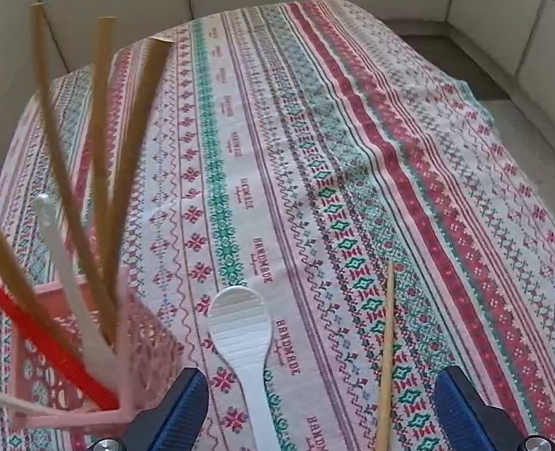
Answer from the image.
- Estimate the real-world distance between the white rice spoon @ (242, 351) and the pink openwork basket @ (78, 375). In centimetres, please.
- About 11.4cm
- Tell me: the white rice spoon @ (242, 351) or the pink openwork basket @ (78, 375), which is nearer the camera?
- The pink openwork basket
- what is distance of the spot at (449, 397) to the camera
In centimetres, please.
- About 9.3cm
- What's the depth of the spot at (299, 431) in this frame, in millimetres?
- About 214mm
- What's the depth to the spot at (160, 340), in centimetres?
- About 21.8cm
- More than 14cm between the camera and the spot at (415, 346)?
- Yes
